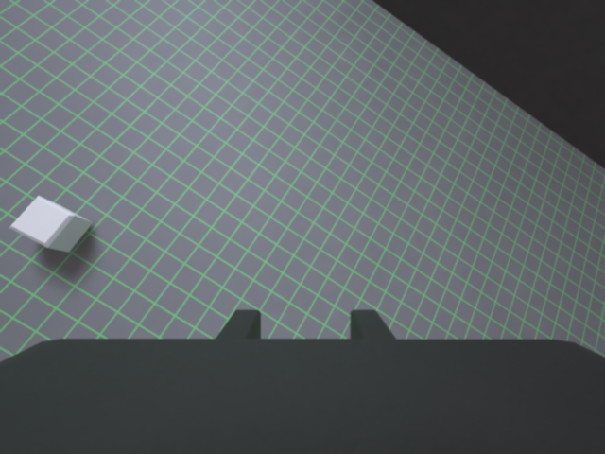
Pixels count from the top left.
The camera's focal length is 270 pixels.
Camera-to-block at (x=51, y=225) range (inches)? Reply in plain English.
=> Looks like 4.7 inches.
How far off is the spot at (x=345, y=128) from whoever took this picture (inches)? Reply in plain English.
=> That's 7.3 inches.
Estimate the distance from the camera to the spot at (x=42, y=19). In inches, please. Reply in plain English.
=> Maybe 6.2 inches.
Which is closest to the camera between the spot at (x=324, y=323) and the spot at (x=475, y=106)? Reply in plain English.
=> The spot at (x=324, y=323) is nearer.
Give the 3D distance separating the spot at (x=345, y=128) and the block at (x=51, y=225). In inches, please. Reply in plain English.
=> It's about 6.7 inches.
